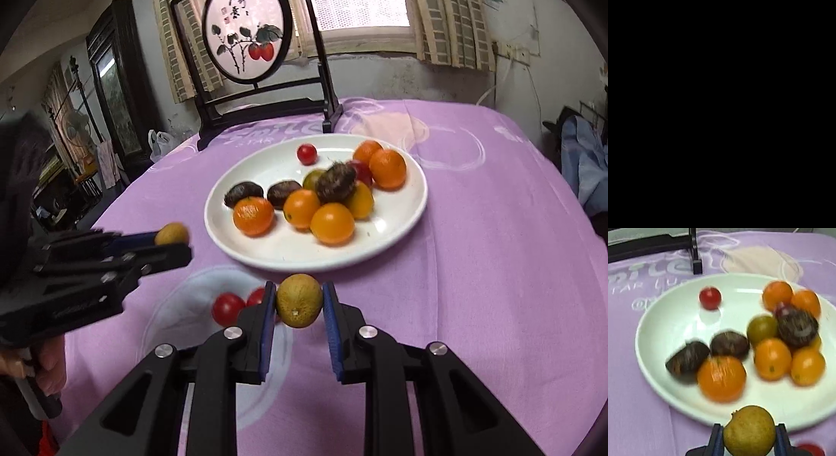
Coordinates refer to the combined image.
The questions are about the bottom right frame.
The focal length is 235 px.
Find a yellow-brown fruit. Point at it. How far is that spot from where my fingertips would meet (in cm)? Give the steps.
Where the fingertips would meet: at (747, 431), depth ≈ 13.1 cm
Yellow-brown fruit: at (749, 434), depth ≈ 10.7 cm
Ahead = object depth − fingertip depth = 10.7 − 13.1 = -2.4 cm
Right of the fingertips ≈ 0.1 cm
Down from the fingertips ≈ -0.5 cm
Distance = √(ahead² + right² + down²) = √((-2.4)² + 0.1² + (-0.5)²) = 2.5 cm
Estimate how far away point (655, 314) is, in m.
0.260
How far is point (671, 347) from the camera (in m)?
0.255
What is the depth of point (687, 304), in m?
0.299
